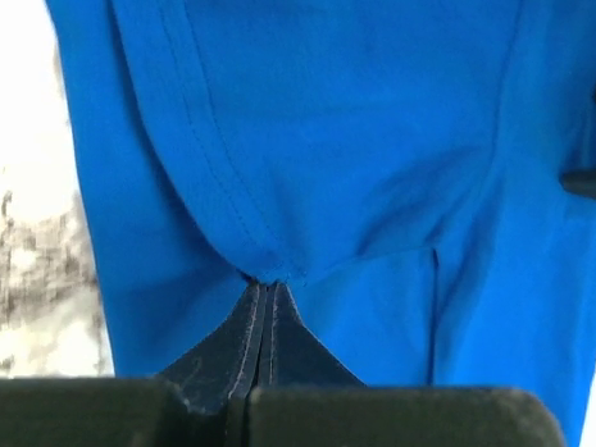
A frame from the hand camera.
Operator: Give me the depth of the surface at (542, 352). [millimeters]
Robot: 233 millimeters.
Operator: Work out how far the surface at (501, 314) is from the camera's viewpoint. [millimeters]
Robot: 212 millimeters.
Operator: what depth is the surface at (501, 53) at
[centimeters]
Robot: 17.7 centimeters.
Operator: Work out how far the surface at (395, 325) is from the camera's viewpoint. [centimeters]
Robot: 19.3 centimeters.
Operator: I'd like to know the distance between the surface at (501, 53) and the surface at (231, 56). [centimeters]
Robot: 9.7 centimeters.
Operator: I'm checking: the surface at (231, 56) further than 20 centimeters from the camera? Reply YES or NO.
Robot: NO.
